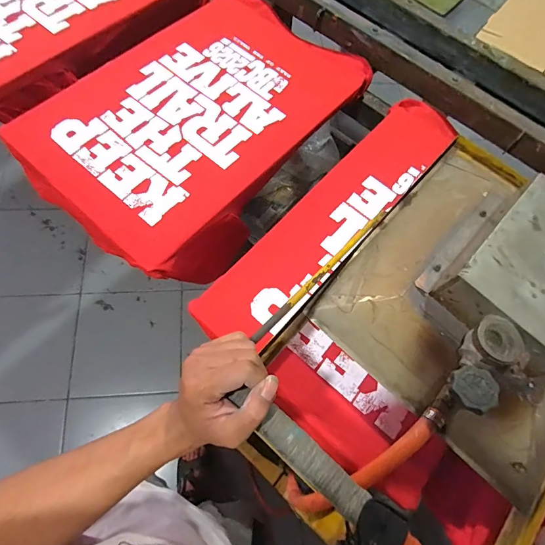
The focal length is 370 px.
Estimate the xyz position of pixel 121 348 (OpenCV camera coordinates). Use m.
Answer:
(-0.591, 0.297, 1.428)

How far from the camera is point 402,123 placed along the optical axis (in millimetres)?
770

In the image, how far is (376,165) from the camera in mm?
714

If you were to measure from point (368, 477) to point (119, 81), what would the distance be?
2.549ft

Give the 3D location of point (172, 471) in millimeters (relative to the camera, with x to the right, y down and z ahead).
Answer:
(-354, 699, 1305)

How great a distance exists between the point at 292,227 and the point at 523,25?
804 mm

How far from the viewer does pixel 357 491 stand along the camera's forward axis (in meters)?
0.314

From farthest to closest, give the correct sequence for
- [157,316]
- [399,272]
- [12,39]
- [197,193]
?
1. [157,316]
2. [12,39]
3. [197,193]
4. [399,272]

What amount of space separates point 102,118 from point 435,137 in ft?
2.149

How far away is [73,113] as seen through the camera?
0.665 metres

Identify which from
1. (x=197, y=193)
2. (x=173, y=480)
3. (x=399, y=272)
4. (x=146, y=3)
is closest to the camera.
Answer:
(x=399, y=272)

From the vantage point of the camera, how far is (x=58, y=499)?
12.99 inches

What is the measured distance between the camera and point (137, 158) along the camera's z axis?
2.155 feet

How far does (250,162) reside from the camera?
0.684 m

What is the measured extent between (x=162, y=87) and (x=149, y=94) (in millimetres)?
32

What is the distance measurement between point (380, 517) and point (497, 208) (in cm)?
43.7

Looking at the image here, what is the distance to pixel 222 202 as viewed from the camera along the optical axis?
2.092 ft

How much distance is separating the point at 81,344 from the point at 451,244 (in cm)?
137.4

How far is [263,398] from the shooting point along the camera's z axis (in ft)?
0.993

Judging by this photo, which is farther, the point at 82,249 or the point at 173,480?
the point at 82,249

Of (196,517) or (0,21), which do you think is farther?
(0,21)

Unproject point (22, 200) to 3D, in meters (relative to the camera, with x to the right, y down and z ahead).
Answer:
(-1.103, -0.319, 1.580)

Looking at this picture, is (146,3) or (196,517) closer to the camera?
(196,517)
